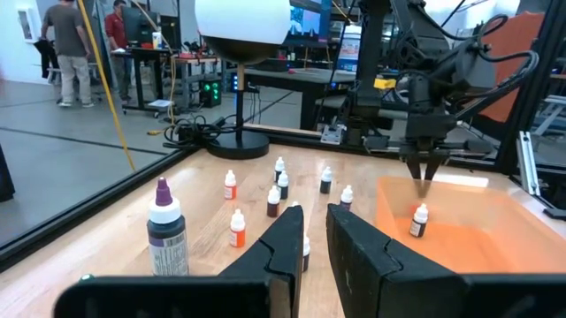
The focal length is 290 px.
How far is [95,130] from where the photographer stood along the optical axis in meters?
3.591

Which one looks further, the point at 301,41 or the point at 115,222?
the point at 301,41

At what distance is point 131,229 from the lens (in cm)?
38.4

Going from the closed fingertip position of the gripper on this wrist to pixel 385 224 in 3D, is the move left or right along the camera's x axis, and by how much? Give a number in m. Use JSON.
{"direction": "right", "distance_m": 0.116}

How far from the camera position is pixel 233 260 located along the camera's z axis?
0.341 metres

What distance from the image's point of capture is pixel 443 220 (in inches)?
17.47

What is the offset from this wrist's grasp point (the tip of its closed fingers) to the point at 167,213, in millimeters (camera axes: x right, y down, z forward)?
(-118, 28, 151)

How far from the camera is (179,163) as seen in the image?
1.986ft

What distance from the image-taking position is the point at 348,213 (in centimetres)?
9.6

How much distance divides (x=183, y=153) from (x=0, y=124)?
451.3cm

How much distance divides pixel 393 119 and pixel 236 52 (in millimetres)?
622

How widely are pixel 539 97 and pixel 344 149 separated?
0.434m

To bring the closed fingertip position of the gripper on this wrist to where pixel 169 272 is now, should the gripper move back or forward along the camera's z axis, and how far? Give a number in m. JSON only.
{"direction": "forward", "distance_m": 0.168}

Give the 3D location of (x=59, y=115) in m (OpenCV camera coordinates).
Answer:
(-3.307, -0.689, 4.147)

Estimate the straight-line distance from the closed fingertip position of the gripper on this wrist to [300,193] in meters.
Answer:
0.410

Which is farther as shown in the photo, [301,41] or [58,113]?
[58,113]

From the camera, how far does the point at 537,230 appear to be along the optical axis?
0.337 m

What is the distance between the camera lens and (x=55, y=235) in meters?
0.356

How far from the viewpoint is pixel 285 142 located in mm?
774

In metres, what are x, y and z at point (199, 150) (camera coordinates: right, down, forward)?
(-0.207, -0.028, 0.689)

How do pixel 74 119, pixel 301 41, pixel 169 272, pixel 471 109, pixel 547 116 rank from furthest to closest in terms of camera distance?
pixel 74 119, pixel 547 116, pixel 301 41, pixel 471 109, pixel 169 272

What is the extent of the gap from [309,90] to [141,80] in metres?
3.854

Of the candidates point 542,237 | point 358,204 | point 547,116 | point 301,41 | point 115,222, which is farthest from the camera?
point 547,116

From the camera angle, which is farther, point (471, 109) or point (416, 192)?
point (471, 109)

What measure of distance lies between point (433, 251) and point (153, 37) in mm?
4517

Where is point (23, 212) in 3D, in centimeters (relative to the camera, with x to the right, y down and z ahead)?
(-173.1, 33.2, 187.2)

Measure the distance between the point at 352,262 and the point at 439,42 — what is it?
0.538 m
